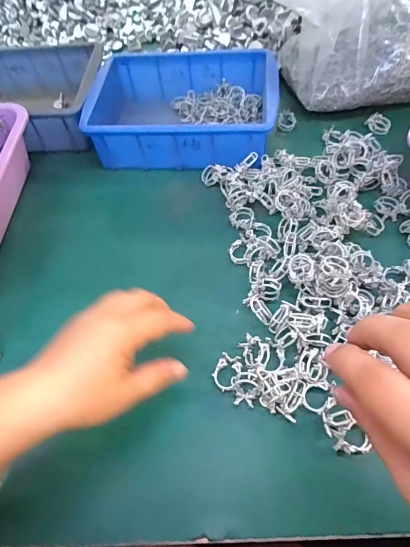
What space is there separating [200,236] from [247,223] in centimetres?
5.7

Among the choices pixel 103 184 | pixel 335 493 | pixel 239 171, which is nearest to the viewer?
pixel 335 493

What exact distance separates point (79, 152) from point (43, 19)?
0.332 metres

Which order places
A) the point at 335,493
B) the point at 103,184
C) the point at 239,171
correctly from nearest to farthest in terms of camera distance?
1. the point at 335,493
2. the point at 239,171
3. the point at 103,184

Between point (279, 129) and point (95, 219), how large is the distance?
287 mm

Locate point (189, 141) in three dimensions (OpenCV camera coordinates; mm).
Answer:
(-20, -164, 446)

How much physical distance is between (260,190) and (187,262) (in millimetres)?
121

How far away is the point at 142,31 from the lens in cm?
66.3

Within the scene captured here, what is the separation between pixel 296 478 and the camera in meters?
0.289

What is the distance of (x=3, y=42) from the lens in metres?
0.643

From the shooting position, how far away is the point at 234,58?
511mm

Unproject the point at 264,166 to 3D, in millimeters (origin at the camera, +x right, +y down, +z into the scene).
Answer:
(73, -133, 443)

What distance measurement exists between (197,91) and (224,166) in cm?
16.6

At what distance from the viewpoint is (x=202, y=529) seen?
0.275m

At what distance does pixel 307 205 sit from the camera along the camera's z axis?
0.415 m

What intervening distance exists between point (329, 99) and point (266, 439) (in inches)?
17.14

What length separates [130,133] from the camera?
0.445m

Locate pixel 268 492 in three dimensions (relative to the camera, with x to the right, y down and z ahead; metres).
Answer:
(0.050, 0.173, 0.284)

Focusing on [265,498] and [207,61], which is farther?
[207,61]

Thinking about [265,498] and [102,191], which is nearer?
[265,498]

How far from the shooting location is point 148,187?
0.480 meters

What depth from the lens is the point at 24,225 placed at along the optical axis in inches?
17.74

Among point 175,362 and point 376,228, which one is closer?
point 175,362
